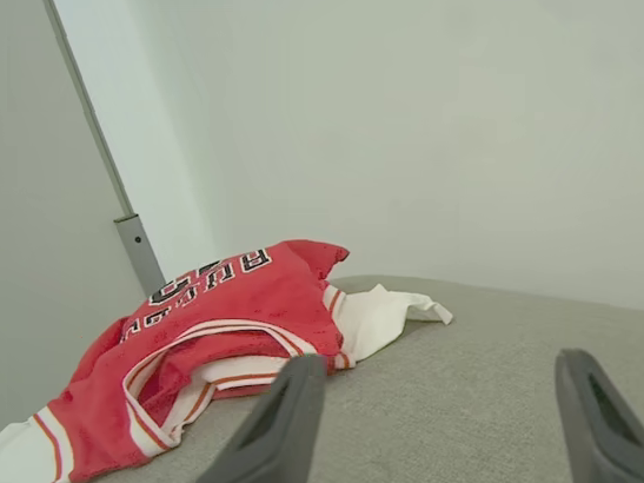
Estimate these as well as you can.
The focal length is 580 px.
1. What's the straight distance from the point at (x=442, y=364) over to the point at (x=115, y=257)?
A. 36.4 inches
B. 72.8 inches
A. 36.4 inches
2. What's the straight distance from the point at (x=511, y=160) over to the point at (x=465, y=35)?
A. 2.8 inches
B. 5.6 inches
B. 5.6 inches
3. What's the straight distance from the point at (x=427, y=332) over to the point at (x=190, y=368)?
A. 4.7 inches
B. 6.8 inches
B. 6.8 inches
4. how far away is the point at (x=93, y=337) from the camera in this shot
A. 45.7 inches
B. 75.2 inches
A. 45.7 inches
5. which one is more distant the point at (x=115, y=257) or the point at (x=190, y=368)
A. the point at (x=190, y=368)
B. the point at (x=115, y=257)
B. the point at (x=115, y=257)
6. How much distance separates the camera from the point at (x=465, y=35)?
A. 26.6 inches
B. 47.9 inches
C. 14.7 inches
A. 26.6 inches
7. Along the viewing direction, how far away is the point at (x=511, y=160)?
A. 116.8 inches
B. 55.5 inches
C. 26.3 inches
D. 246.0 inches
C. 26.3 inches
8. Range to the point at (x=442, y=364)?
A. 15.1 inches
B. 30.8 inches
A. 15.1 inches
